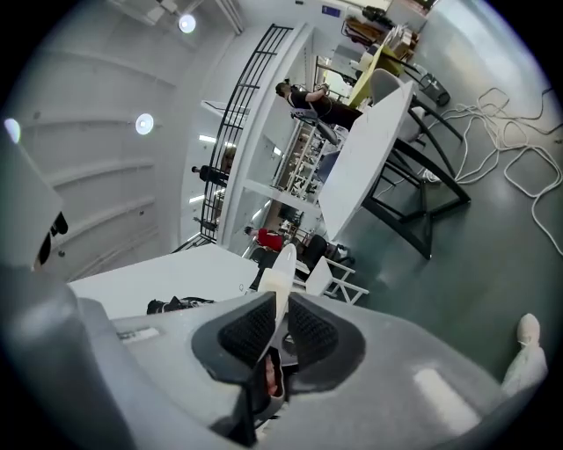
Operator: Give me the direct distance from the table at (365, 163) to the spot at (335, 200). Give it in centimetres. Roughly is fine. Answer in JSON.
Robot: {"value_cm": 23}
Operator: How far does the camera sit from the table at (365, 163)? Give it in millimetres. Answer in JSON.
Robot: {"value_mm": 431}
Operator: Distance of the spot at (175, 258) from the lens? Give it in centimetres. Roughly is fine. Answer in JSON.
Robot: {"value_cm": 158}
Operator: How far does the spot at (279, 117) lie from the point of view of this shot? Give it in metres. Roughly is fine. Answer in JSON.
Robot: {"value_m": 3.55}
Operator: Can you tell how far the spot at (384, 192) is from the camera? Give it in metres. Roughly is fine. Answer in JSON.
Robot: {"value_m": 1.23}
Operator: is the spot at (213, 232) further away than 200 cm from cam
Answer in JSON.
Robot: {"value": true}
